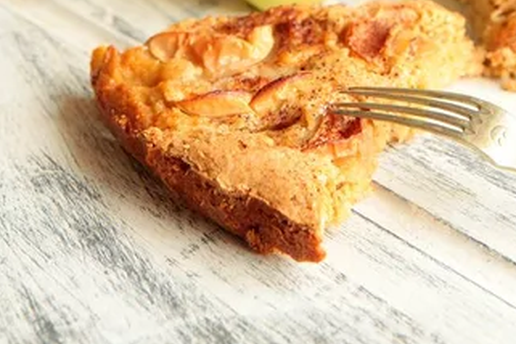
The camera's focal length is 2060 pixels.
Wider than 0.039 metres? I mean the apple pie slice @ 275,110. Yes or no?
yes

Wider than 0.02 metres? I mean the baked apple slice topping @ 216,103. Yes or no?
no

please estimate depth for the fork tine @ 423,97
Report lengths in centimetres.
64.5 centimetres

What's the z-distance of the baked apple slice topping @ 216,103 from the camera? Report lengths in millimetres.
642 millimetres

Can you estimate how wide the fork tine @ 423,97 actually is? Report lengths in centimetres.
0.4 centimetres

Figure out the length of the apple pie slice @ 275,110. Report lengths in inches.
4.5 inches

